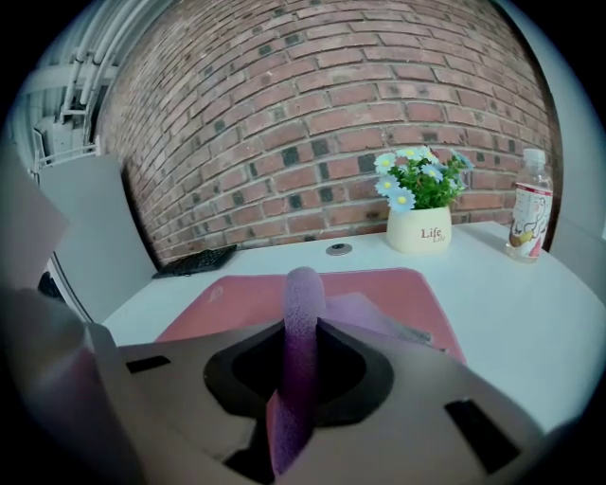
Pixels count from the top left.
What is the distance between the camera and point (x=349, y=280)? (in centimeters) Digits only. 20.4
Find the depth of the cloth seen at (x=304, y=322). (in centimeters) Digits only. 8.8
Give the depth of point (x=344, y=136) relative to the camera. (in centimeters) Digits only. 27.8
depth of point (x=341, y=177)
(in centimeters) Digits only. 32.3
